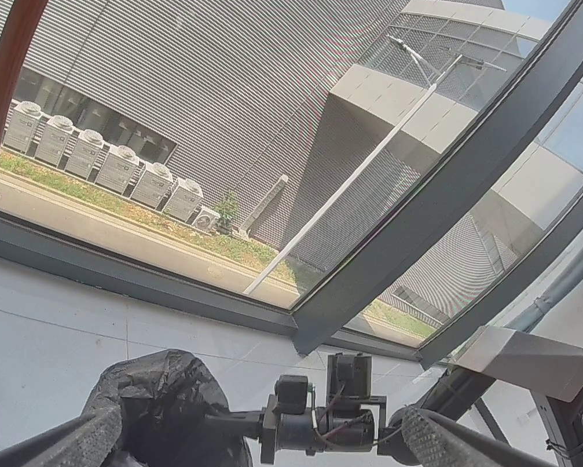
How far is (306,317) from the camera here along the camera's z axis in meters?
1.100

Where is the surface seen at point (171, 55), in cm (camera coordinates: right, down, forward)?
(-22.2, -35.1, 51.2)

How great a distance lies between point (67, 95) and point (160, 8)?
9.55 inches

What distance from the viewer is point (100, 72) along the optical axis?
1.545 feet

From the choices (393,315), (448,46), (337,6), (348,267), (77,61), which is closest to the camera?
(77,61)

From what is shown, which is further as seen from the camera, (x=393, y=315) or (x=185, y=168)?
(x=393, y=315)

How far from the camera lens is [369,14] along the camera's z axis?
615mm

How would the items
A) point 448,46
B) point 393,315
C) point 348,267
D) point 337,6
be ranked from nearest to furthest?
point 337,6 < point 448,46 < point 348,267 < point 393,315

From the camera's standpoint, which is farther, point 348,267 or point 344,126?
point 348,267

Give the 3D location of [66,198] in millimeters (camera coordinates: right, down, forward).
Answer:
(-509, -93, 575)

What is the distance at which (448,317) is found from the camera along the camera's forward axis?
195.4 cm

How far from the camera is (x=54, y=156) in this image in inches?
20.20

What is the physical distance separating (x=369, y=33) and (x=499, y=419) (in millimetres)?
3194

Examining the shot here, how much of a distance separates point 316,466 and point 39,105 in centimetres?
109.5

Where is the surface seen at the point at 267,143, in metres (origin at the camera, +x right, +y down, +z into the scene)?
(-0.055, -0.217, 0.713)

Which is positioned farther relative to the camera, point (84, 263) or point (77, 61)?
point (84, 263)

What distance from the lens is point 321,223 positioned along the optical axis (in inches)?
37.15

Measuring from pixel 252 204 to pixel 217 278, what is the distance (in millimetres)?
271

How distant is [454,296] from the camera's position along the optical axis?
179.7cm

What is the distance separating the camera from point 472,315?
6.399 feet

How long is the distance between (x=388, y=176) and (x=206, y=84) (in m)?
0.608

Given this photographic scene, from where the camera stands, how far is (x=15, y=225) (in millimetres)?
528

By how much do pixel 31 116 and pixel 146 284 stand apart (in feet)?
1.586
